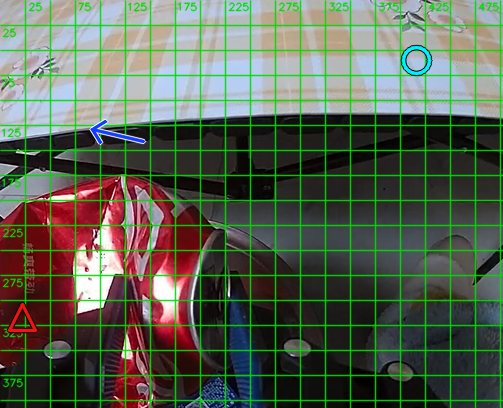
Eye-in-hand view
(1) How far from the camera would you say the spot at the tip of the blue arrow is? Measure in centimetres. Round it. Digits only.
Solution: 16
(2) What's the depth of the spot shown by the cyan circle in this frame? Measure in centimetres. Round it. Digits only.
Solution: 16
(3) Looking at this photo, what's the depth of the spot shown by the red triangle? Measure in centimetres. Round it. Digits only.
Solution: 10
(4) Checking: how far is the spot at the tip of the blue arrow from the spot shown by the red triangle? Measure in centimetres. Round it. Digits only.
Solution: 10
